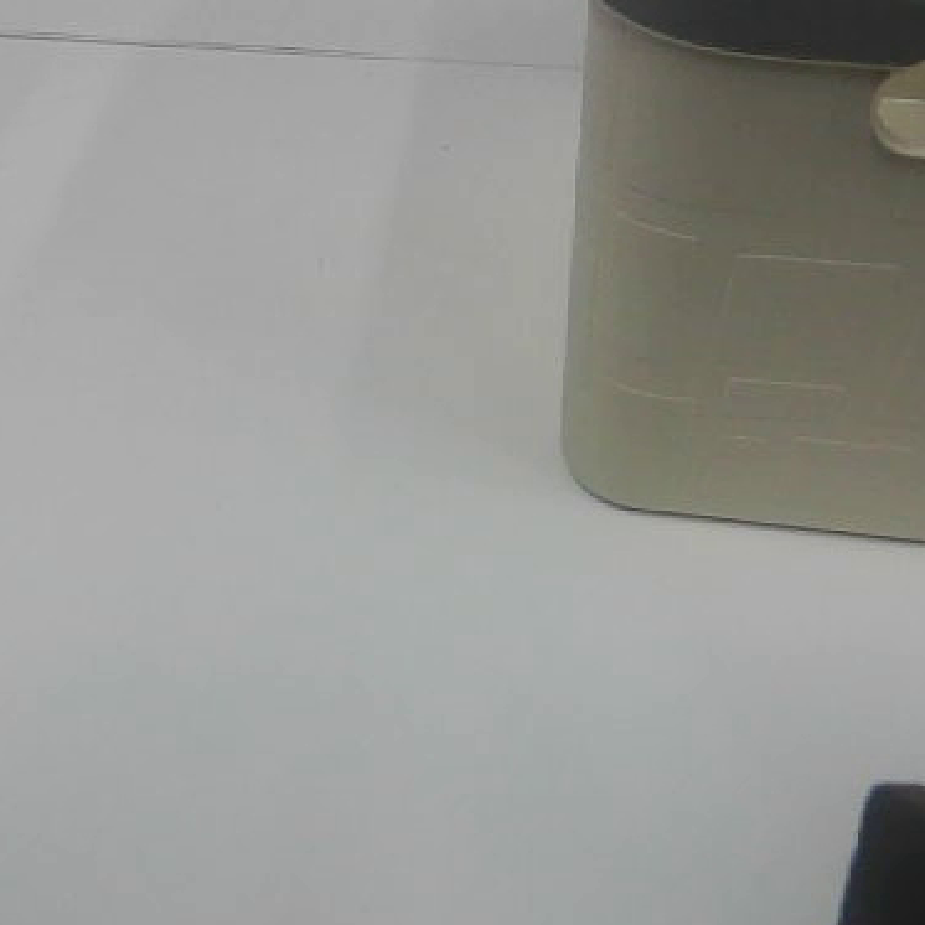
Which way is the bin located at 846,323 from the fingertips, left or right, and how far, in metres? Tell me briefly. 0.15 m right, approximately.
How far in front of the end effector tip, along its axis, is the bin located at 846,323, in metres? Tell me briefly. About 0.27 m, forward only.
